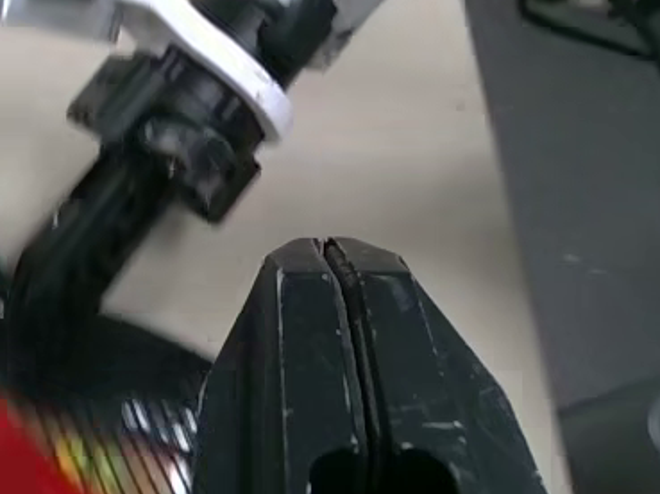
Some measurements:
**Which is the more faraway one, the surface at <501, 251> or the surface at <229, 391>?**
The surface at <501, 251>.

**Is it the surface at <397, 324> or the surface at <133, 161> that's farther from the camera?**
The surface at <133, 161>.

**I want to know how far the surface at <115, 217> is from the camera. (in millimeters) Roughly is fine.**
219 millimeters.

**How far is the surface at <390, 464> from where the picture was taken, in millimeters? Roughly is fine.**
63 millimeters.

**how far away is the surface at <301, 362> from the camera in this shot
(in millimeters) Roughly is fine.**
67 millimeters.

